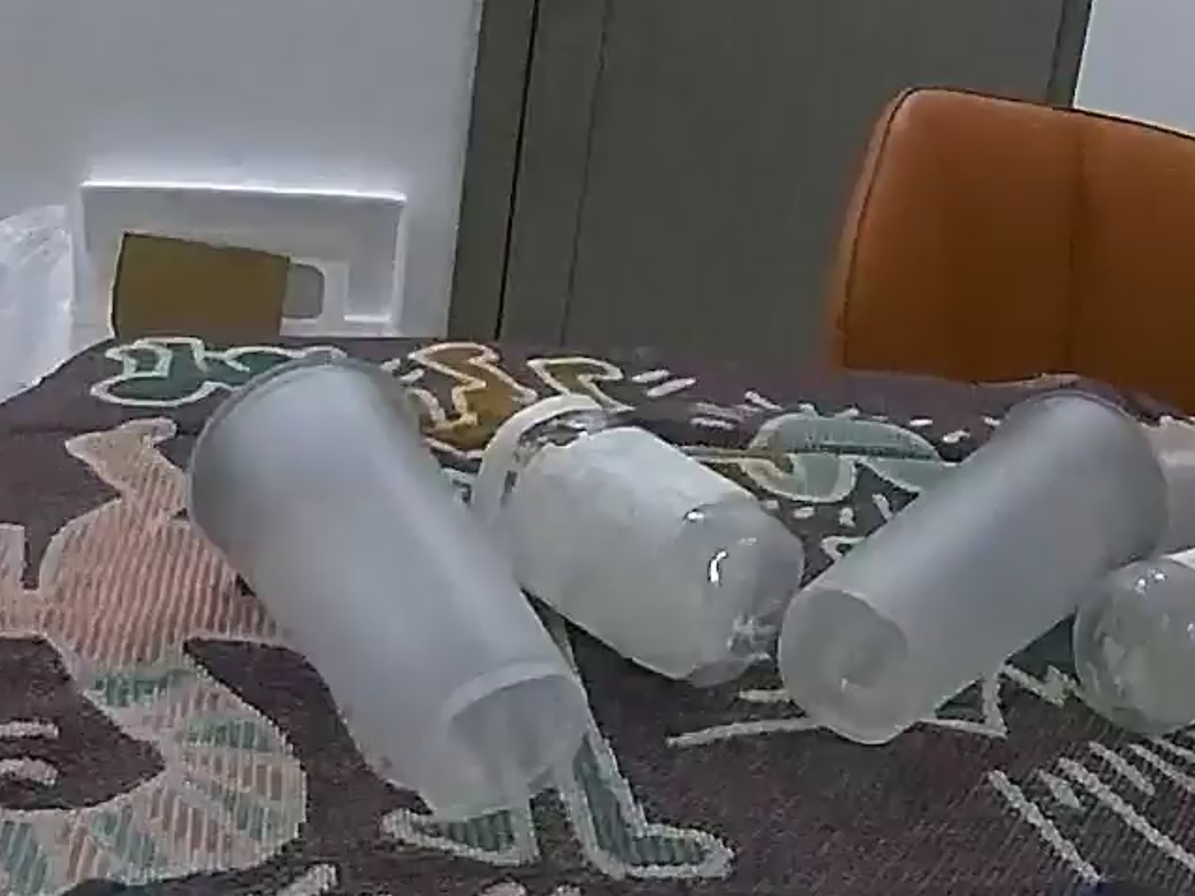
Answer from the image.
After the bottle at column 1179, row 640 and the frosted translucent plastic cup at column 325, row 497 trade places, the frosted translucent plastic cup ends up on which side of where it started in the image, right or left?
Right
Which side of the bottle at column 1179, row 640 would I tap, right or left as seen in the image, to move it closer to the frosted translucent plastic cup?
Right
